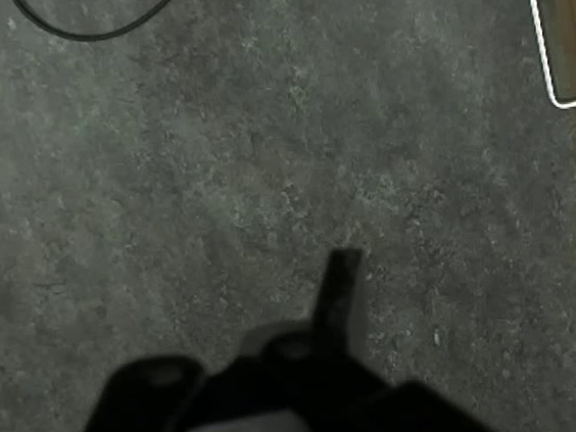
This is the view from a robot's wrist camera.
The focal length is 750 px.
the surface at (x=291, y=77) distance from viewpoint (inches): 54
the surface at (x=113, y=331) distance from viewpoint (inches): 67
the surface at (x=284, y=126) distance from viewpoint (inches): 56
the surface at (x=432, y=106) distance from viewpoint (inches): 54
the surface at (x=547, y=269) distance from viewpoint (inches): 59
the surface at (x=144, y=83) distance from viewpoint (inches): 56
